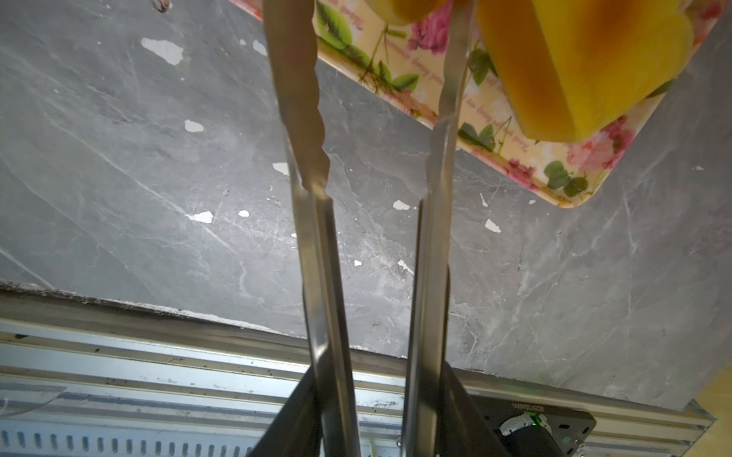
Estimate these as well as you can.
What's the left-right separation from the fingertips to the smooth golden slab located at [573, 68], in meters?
For the smooth golden slab located at [573, 68]: 0.097 meters right.
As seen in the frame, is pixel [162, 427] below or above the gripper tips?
Pixel [162, 427] appears below the gripper tips in the frame.
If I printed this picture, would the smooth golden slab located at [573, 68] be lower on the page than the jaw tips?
No.
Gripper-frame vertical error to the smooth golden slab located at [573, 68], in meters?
For the arm to point straight at the smooth golden slab located at [573, 68], its up/down shift in the gripper frame is 0.098 meters up.
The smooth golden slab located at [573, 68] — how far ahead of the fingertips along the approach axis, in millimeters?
86 millimeters from the fingertips.
